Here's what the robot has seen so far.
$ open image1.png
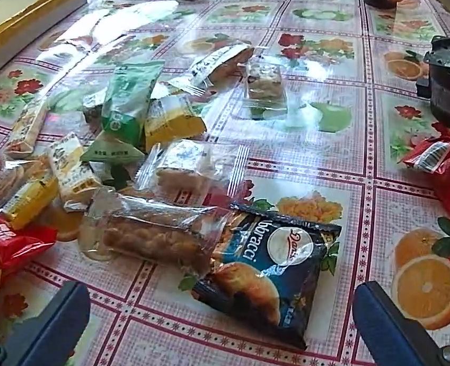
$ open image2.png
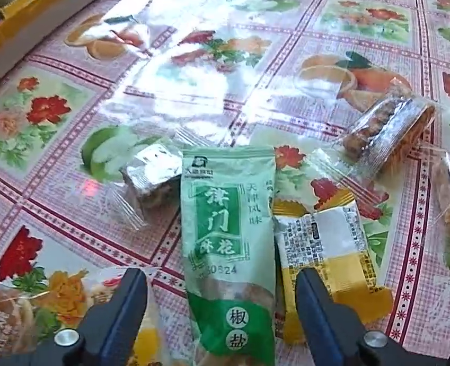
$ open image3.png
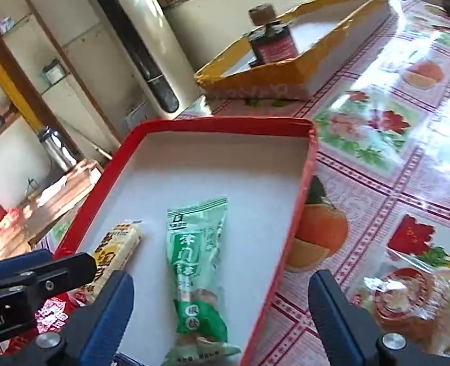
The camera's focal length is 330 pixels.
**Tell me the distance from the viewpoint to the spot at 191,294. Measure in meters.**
0.194 m

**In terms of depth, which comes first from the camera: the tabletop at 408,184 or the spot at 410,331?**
The spot at 410,331

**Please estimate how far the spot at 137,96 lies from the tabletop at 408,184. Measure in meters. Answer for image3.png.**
2.200 m

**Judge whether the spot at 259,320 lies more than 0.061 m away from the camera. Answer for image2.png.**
Yep

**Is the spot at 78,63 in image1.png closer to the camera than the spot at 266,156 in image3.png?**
Nope

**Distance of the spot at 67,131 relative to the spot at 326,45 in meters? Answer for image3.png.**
1.965 m

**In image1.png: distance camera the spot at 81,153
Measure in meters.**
0.244 m

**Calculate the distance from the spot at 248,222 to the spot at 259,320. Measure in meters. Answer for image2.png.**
0.043 m

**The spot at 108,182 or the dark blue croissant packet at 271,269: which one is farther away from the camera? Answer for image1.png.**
The spot at 108,182

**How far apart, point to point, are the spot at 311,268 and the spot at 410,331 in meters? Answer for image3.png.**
0.086 m

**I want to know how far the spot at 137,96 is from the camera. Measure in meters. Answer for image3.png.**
2.204 m

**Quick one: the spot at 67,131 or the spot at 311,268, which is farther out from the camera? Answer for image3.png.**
The spot at 67,131

